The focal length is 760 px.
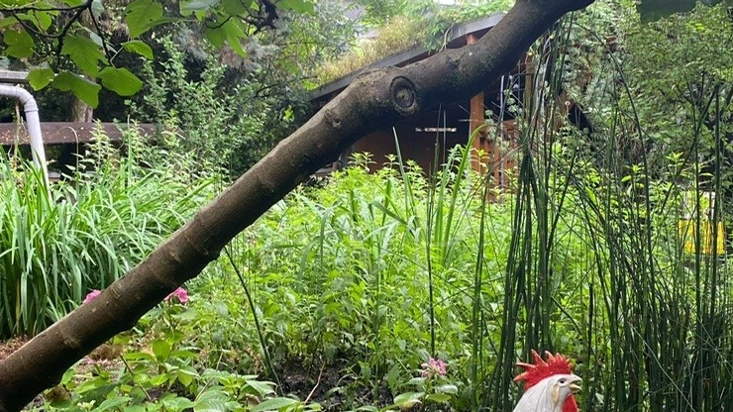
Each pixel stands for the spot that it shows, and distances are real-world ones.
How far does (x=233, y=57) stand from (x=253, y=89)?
730 mm

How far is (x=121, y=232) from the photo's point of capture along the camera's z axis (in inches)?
162

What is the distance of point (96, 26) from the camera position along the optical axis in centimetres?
110

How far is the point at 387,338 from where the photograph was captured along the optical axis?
8.13 ft

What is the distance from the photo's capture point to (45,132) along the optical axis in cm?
639

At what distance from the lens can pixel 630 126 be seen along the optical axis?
6.59 ft

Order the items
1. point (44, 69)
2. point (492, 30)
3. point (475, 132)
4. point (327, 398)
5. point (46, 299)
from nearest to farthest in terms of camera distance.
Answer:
1. point (492, 30)
2. point (44, 69)
3. point (327, 398)
4. point (475, 132)
5. point (46, 299)

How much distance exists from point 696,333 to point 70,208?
3.47 m

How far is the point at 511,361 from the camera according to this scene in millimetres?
1722

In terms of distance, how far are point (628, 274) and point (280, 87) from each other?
859 cm

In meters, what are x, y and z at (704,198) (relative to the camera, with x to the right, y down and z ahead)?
(0.96, -0.02, 2.12)

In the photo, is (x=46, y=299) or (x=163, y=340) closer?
(x=163, y=340)

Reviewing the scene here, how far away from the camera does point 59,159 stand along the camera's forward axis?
896cm

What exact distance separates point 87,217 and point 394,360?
7.91ft

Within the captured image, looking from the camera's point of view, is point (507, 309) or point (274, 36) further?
point (274, 36)

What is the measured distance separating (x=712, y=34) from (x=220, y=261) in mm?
2798

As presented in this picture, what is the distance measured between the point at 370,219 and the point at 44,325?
5.86 feet

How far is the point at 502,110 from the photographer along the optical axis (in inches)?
79.5

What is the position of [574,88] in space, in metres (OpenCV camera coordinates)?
(0.57, -0.32, 2.07)

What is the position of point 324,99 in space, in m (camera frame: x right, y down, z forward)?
(-0.55, -1.41, 10.26)

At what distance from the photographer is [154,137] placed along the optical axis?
25.5 ft

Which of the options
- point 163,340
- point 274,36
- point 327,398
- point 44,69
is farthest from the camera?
point 274,36

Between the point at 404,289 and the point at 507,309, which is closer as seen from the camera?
the point at 507,309
